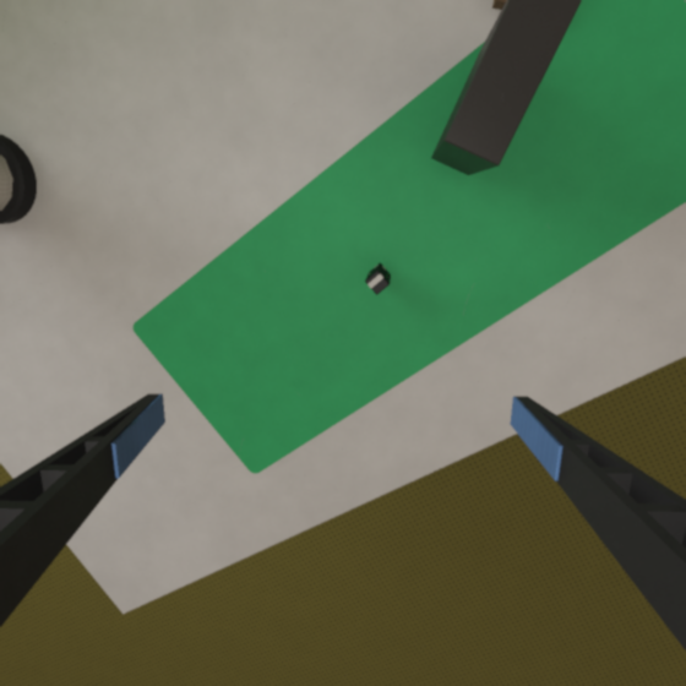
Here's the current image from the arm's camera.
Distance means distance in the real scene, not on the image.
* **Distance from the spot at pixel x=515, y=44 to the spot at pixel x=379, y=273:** 20 centimetres
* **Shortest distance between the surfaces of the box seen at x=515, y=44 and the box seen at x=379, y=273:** 11 centimetres
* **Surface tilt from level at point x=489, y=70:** 0°
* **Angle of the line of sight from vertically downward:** 18°
